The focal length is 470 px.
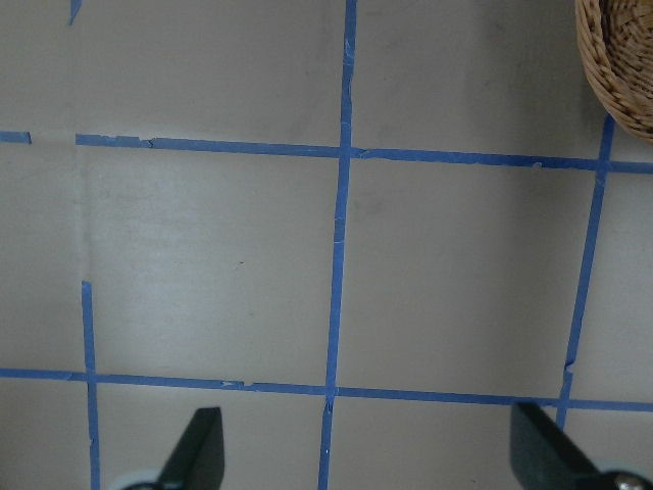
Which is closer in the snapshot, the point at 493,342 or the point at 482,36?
the point at 482,36

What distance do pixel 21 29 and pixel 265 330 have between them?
351 mm

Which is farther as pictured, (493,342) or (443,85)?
(493,342)

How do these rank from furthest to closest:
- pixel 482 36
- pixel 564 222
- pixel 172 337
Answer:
pixel 172 337
pixel 564 222
pixel 482 36

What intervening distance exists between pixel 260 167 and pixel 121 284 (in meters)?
0.179

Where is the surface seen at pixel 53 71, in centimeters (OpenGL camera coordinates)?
(-24.8, 15.6, -42.5)

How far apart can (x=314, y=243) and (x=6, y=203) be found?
11.66 inches

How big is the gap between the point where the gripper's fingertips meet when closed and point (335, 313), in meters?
0.304

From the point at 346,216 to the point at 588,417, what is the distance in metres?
0.320

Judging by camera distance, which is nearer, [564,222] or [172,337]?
[564,222]

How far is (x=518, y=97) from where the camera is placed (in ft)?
1.378

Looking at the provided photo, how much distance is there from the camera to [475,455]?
0.491m

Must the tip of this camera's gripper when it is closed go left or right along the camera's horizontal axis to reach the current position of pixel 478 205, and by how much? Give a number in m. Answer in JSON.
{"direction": "right", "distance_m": 0.127}

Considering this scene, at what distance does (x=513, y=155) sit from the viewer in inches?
16.93

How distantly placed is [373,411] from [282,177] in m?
0.253

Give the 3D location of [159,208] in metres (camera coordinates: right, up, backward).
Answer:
(-0.159, 0.034, -0.447)

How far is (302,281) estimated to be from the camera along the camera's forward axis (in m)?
0.458

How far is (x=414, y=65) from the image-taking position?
41.7cm

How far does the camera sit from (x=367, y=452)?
49.2 centimetres

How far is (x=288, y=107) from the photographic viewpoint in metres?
0.426

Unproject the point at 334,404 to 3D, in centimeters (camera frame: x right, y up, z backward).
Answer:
(0.6, -16.2, -48.2)

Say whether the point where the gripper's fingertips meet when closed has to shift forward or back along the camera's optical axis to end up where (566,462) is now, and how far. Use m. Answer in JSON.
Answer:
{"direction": "back", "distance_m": 0.049}

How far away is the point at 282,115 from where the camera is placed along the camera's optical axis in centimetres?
42.8

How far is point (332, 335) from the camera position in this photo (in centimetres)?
46.8

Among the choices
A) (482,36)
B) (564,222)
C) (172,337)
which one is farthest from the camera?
(172,337)

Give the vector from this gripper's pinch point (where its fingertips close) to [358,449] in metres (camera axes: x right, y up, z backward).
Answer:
(0.019, -0.154, -0.332)

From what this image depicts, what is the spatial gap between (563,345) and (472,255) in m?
0.130
